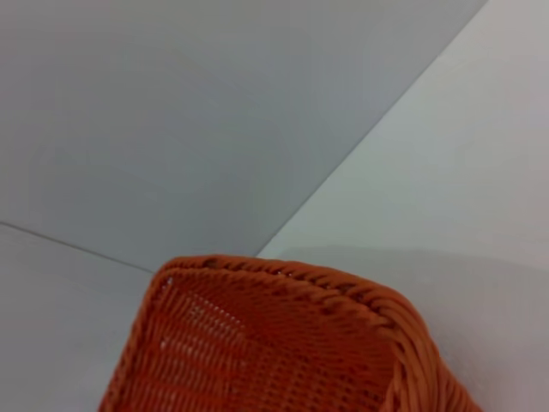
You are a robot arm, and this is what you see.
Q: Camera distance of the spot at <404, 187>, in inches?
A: 15.0
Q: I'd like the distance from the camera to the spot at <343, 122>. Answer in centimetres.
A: 44.0
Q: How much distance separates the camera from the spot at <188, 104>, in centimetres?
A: 40.2
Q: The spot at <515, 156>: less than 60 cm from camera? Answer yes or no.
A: yes
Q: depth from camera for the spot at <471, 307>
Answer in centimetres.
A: 29.4
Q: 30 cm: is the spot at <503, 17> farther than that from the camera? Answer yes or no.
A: yes
